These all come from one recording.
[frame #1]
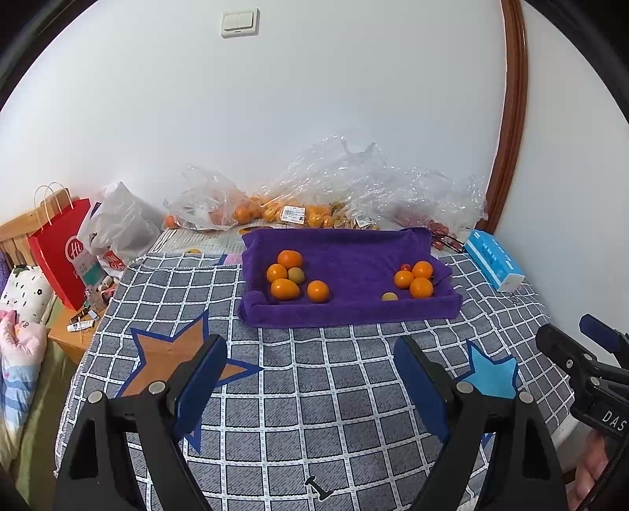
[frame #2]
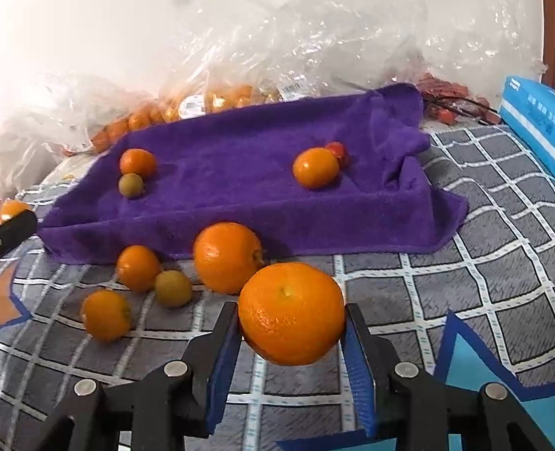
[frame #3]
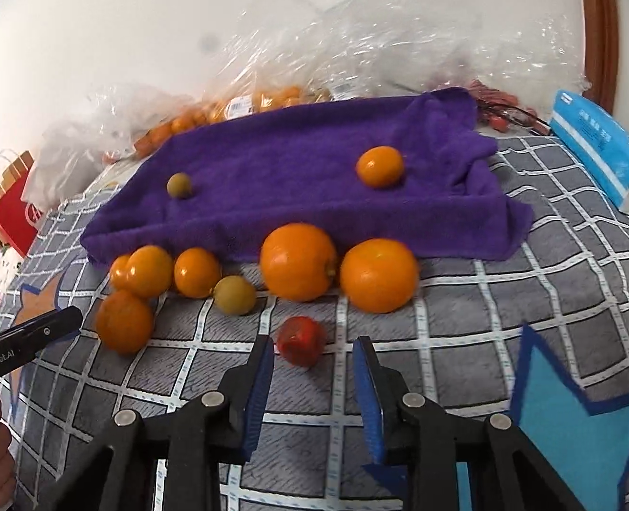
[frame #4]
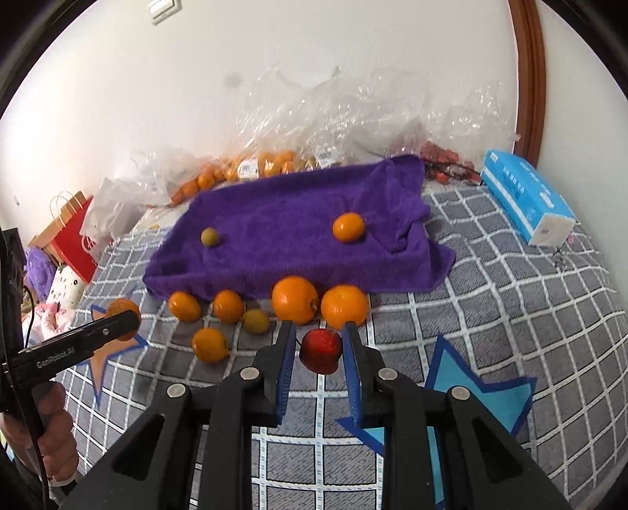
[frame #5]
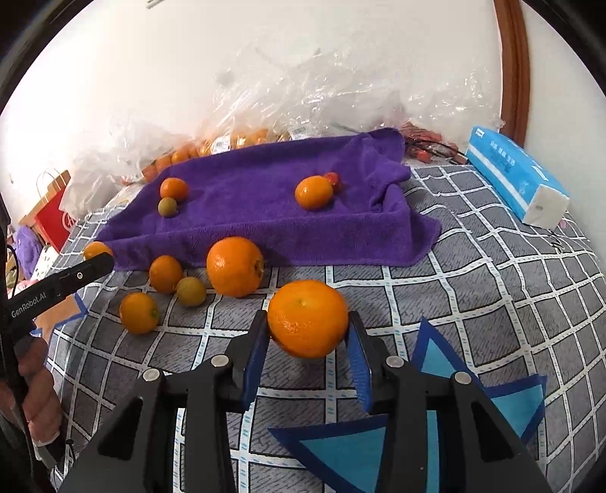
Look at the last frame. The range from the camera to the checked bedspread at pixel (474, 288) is 13.4 cm.
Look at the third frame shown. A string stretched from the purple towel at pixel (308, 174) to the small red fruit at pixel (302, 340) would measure 16.7 cm.
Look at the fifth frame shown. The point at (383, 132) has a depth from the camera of 29.9 cm.
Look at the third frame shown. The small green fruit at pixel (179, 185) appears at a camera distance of 25.8 cm.
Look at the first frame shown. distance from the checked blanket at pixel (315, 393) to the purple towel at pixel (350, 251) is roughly 29.7 cm
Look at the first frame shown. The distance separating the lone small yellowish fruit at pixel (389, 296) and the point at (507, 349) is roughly 22.7 cm.
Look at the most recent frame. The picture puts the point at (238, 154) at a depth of 32.0 cm.
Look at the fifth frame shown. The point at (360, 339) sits 8.8 cm from the camera.
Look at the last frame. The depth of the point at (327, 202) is 21.9 cm.
